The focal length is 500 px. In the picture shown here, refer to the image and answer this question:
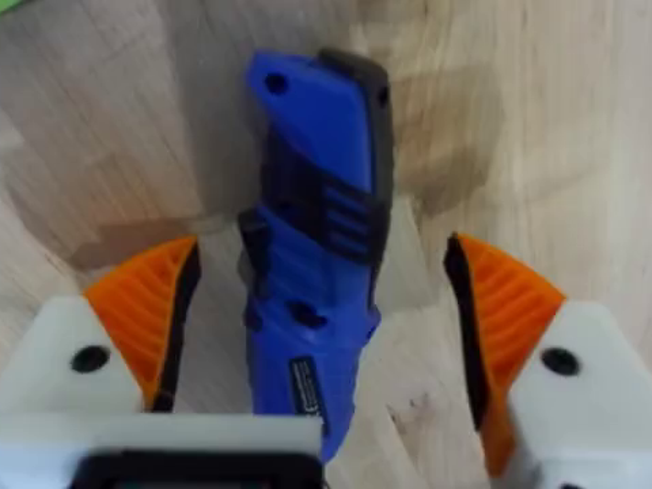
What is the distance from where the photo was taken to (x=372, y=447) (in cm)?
32.3

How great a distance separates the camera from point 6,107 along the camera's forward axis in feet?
0.51

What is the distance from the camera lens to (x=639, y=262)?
0.28 meters

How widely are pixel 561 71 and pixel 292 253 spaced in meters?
0.13

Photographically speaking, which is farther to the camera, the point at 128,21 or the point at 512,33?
the point at 512,33

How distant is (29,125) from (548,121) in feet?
0.65

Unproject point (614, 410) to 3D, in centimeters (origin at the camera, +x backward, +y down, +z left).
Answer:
(-10.4, 3.4, -5.9)

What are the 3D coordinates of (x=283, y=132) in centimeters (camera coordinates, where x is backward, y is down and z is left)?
(-14.4, -3.3, 1.3)

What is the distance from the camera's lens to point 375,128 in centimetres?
13.7

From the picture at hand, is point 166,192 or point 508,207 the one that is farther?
point 508,207

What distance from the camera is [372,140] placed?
13.3 centimetres

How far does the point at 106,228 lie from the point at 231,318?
0.231 feet

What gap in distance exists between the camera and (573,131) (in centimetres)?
21.8

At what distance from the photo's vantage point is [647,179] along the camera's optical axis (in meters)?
0.25

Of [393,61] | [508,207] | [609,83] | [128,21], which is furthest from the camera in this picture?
[508,207]

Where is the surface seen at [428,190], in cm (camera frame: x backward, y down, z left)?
(-21.6, -2.3, -4.4)

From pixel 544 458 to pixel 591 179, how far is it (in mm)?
179

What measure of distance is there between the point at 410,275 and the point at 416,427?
13.1 cm

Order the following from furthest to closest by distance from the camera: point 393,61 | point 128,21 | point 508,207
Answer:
point 508,207 → point 393,61 → point 128,21

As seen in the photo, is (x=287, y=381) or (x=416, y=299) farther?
(x=416, y=299)

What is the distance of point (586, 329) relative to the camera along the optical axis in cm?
12.6

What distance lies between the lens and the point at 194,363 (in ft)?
0.78

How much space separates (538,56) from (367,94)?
0.10 meters
